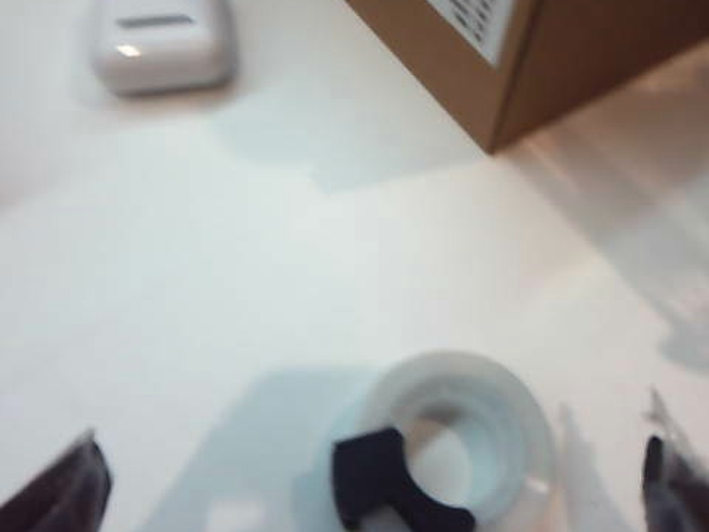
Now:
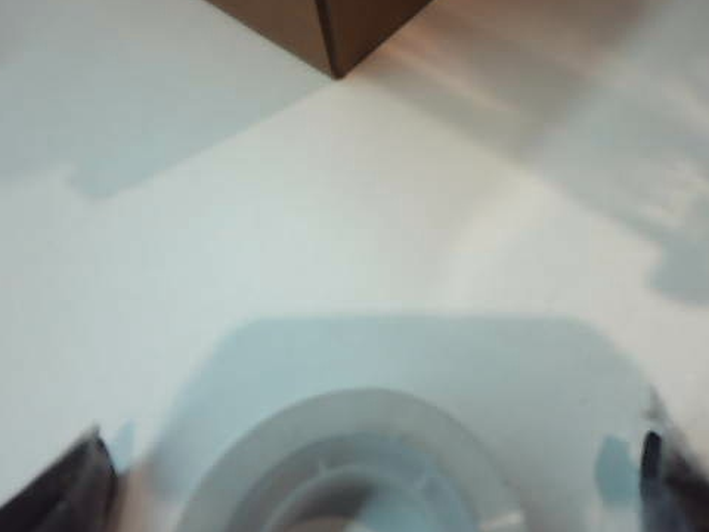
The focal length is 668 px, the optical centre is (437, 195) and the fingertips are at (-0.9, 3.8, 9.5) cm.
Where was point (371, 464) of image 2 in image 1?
[472, 397]
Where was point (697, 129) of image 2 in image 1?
out of view
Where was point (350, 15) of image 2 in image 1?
[513, 121]
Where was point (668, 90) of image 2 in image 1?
[705, 227]
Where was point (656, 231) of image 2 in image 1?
[674, 316]
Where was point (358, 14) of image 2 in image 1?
[517, 120]
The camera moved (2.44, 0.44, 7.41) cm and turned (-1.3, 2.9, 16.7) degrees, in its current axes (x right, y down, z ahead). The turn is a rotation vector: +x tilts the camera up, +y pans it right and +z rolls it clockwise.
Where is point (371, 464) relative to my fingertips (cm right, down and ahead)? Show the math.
In image 1: (472, 397)
Lens distortion: small
Without the rotation = (472, 397) rotated by (1.3, -2.9, -16.7) degrees = (492, 367)
Disparity in x = 492 - 371 = 121 px
Pixels from centre = 492 - 437 = 55 px
Depth = (focal length * move right - pixels from centre * move ahead) / disparity = (668 * 2.44 - 55 * 7.41) / 121 = (1629.92 - 407.55) / 121 = 1222.37 / 121 = 10.1 cm
Right of the camera = (x - centre x) * depth / focal length = (371 - 437) * 10.1 / 668 = -1.0 cm
Down from the camera = (y - centre y) * depth / focal length = (464 - 195) * 10.1 / 668 = 4.1 cm
From the fingertips = (right, down, depth) - fingertips = (-1.0, 4.1, 10.1) - (-0.9, 3.8, 9.5) = (-0.1, 0.3, 0.6) cm
If I closed now, would that point be between the fingertips? yes
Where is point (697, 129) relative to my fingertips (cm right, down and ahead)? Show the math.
In image 1: out of view, so can't triangulate
Depth ≈ 14.1 cm
Right of the camera = (x - centre x) * depth / focal length = (697 - 437) * 14.1 / 668 = 5.5 cm
Down from the camera = (y - centre y) * depth / focal length = (129 - 195) * 14.1 / 668 = -1.4 cm
From the fingertips = (right, down, depth) - fingertips = (5.5, -1.4, 14.1) - (-0.9, 3.8, 9.5) = (6.4, -5.2, 4.6) cm
If I closed now, would that point be between the fingertips? no
